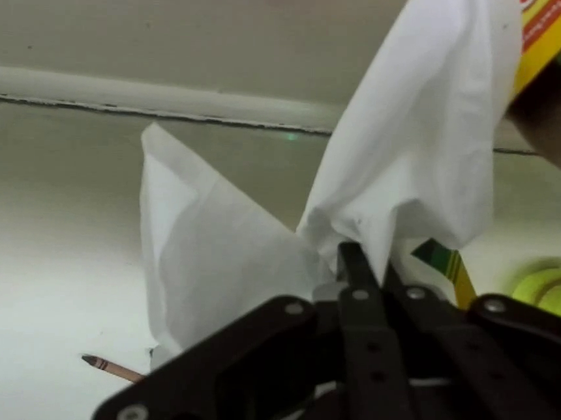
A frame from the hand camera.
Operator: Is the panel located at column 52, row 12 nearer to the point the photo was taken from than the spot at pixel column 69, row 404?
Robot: yes
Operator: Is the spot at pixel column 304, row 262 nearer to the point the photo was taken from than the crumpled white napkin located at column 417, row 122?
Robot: no
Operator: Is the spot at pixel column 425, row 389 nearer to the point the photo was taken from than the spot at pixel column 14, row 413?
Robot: yes
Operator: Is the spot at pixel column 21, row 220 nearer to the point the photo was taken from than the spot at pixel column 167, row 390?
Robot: no
